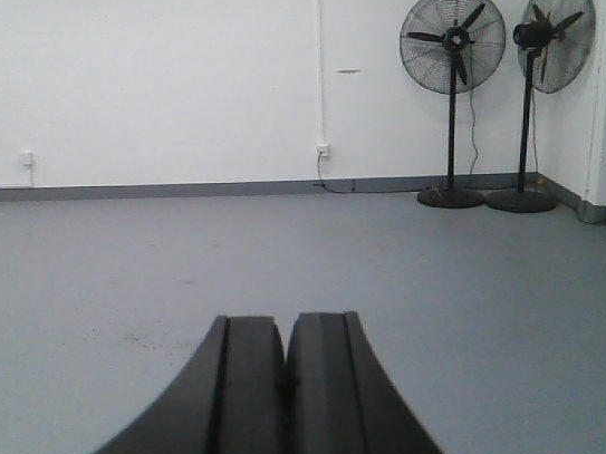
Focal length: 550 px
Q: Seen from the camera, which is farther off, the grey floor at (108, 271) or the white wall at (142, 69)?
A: The white wall.
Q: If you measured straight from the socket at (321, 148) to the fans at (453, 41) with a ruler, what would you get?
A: 102 cm.
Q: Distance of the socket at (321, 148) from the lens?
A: 363 cm.
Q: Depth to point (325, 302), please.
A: 221 cm.
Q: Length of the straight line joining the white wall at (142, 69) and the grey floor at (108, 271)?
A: 158 cm.
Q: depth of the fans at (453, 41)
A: 329 cm.
